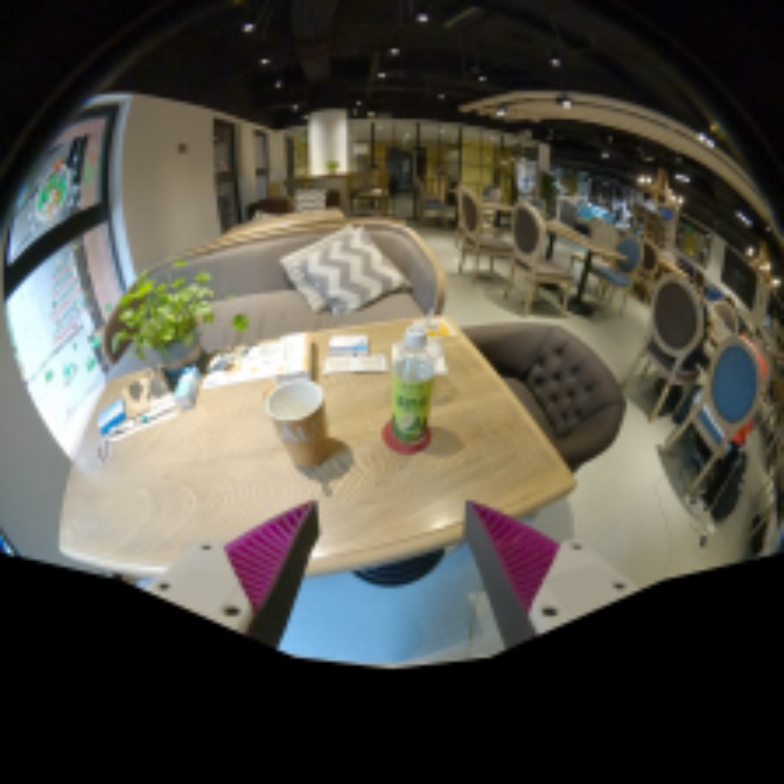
Can you see whether the potted green plant or the patterned cushion is farther from the camera?
the patterned cushion
Could you estimate how far the pale paper cup is from the camera?
roughly 418 mm
Could you figure out which of the light wooden table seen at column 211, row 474 and the dark chair is farther away?
the dark chair
